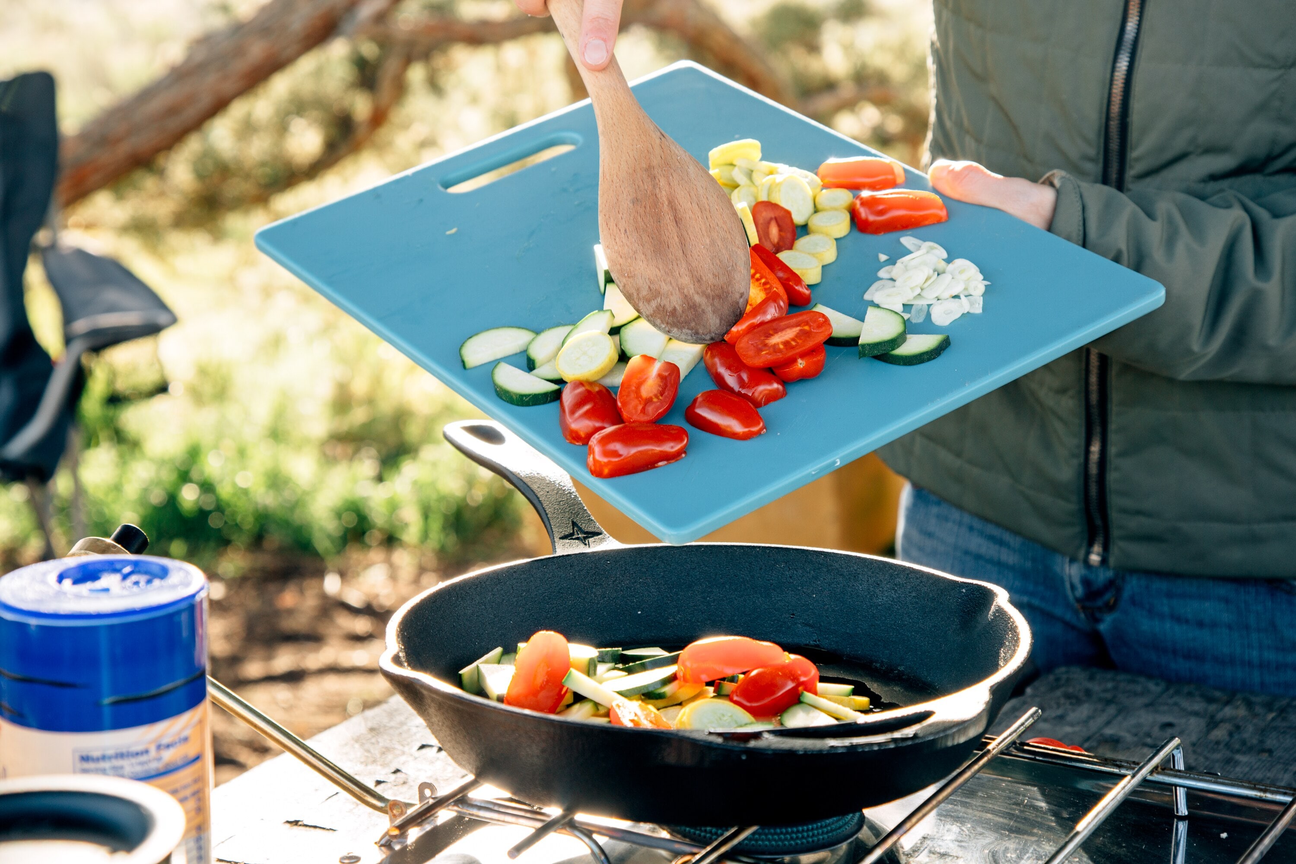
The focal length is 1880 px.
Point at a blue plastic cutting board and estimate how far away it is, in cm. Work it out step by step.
Location: (548, 283)
Edge pixels: (257, 244), (1151, 309)
Apparent span = sqrt((1151 - 257)**2 + (309 - 244)**2) = 896 px
Actual span ~ 43.7 cm
Distance from the camera = focal length * actual span / apparent span = 1880 * 43.7 / 896 = 91.7 cm
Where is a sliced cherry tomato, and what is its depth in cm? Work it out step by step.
Location: (725, 658)
Edge pixels: (679, 665), (782, 649)
Apparent span = sqrt((782 - 679)**2 + (665 - 649)**2) = 104 px
Actual span ~ 4.2 cm
Distance from the camera = focal length * actual span / apparent span = 1880 * 4.2 / 104 = 75.9 cm
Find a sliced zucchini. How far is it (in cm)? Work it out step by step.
Location: (918, 350)
Edge pixels: (879, 359), (949, 340)
Apparent span = sqrt((949 - 879)**2 + (359 - 340)**2) = 73 px
Actual span ~ 3.3 cm
Distance from the camera = focal length * actual span / apparent span = 1880 * 3.3 / 73 = 85.0 cm
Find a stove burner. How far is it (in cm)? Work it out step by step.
Location: (782, 836)
Edge pixels: (673, 833), (862, 828)
Apparent span = sqrt((862 - 673)**2 + (833 - 828)**2) = 189 px
Actual span ~ 7.2 cm
Distance from the camera = focal length * actual span / apparent span = 1880 * 7.2 / 189 = 71.6 cm
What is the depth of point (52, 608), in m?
0.60
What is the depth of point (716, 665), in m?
0.76
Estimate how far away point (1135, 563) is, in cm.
101.2
